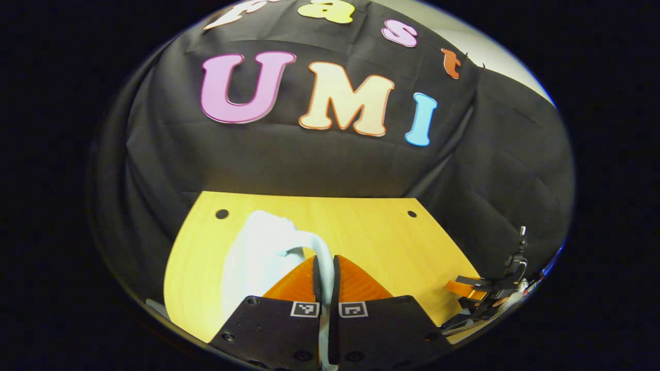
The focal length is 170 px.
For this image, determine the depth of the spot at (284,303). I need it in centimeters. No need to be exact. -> 6 cm
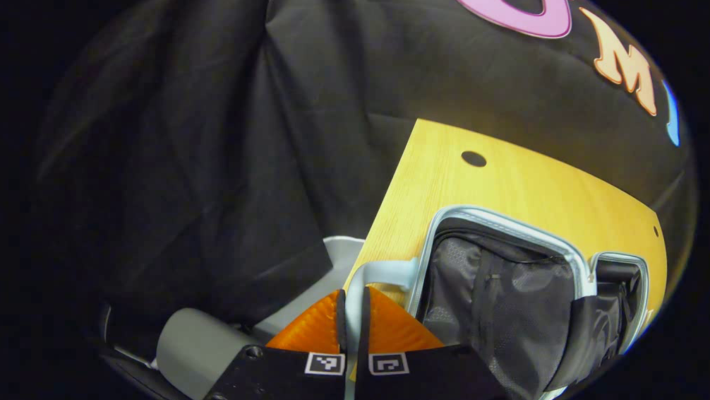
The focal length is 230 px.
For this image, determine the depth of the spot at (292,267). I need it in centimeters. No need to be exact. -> 79 cm
